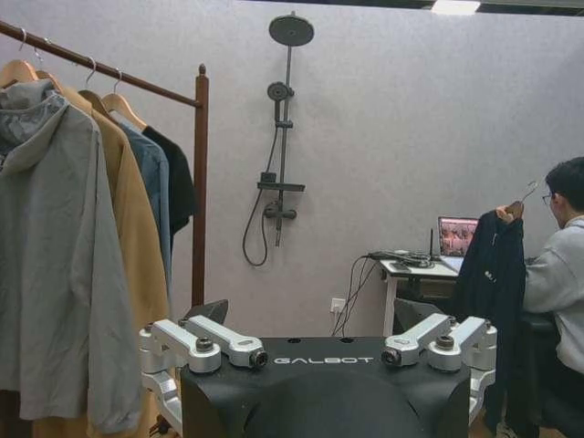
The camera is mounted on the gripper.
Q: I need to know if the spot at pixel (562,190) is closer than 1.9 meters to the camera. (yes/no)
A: yes
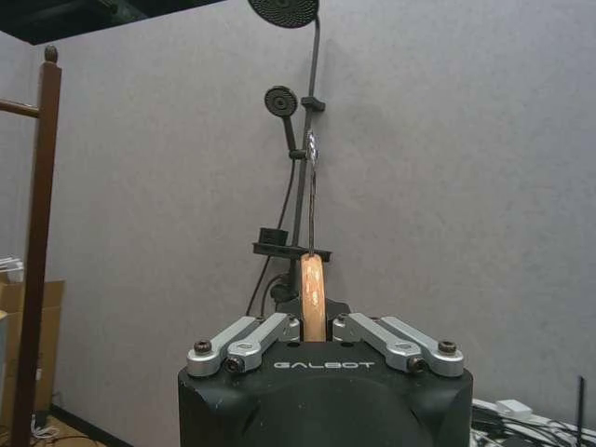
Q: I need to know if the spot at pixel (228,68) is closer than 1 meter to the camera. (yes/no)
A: no
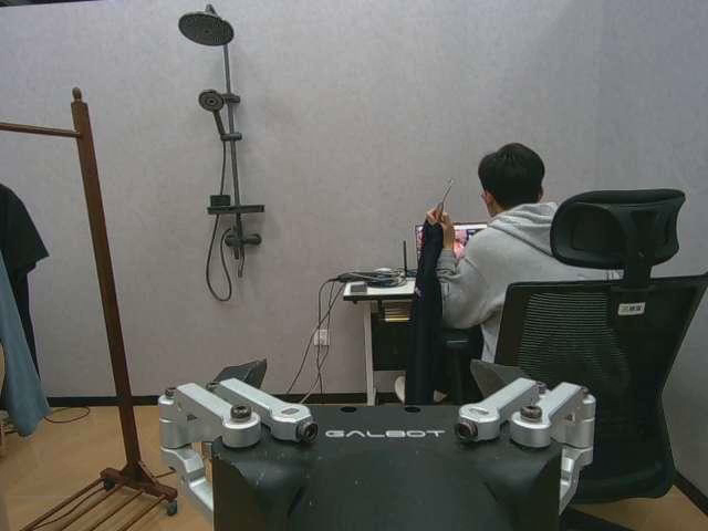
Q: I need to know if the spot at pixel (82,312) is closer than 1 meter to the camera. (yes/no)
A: no
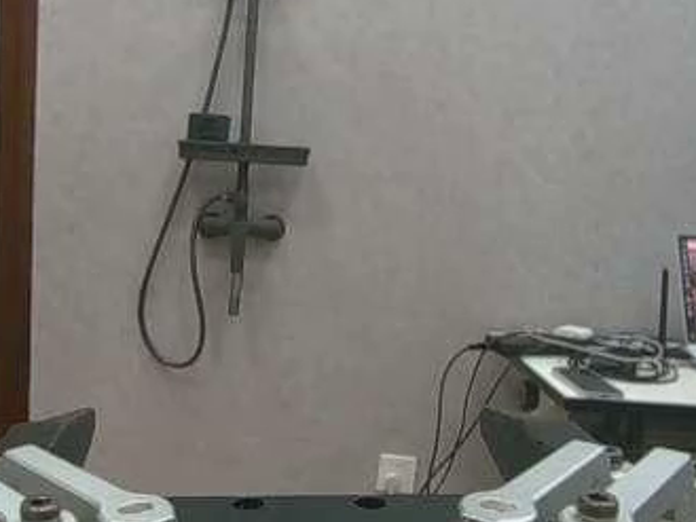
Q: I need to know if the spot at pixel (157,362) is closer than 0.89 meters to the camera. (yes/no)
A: no
